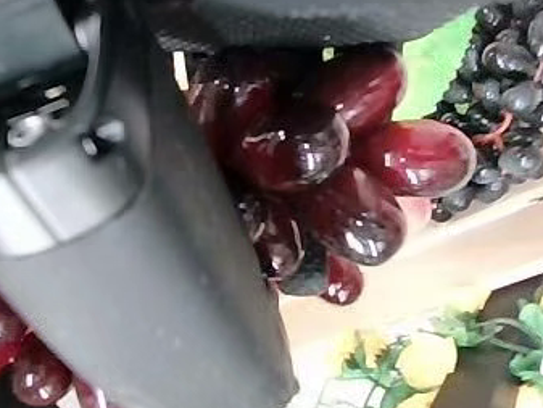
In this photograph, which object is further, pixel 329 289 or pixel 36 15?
pixel 329 289

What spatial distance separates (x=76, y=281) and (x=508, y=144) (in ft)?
1.03

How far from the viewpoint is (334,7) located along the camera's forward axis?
0.209 ft

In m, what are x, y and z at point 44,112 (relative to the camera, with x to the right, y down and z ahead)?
(-0.026, -0.010, 0.053)

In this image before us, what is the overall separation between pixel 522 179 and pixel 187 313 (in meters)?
0.31

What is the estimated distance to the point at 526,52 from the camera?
1.014 feet

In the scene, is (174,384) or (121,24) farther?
(174,384)

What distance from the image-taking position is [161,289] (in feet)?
0.21

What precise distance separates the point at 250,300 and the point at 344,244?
0.03 metres

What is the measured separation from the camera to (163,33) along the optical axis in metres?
0.07

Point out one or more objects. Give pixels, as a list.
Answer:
- red grapes [331, 158]

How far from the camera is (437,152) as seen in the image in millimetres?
108

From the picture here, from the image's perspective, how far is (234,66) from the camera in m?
0.10

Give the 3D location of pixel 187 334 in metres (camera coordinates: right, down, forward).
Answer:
(-0.013, 0.020, 0.074)

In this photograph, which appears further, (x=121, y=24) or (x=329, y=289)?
(x=329, y=289)

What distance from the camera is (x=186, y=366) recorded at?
79 mm

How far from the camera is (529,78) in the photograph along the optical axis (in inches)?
11.94

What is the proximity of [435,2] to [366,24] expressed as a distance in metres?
0.01
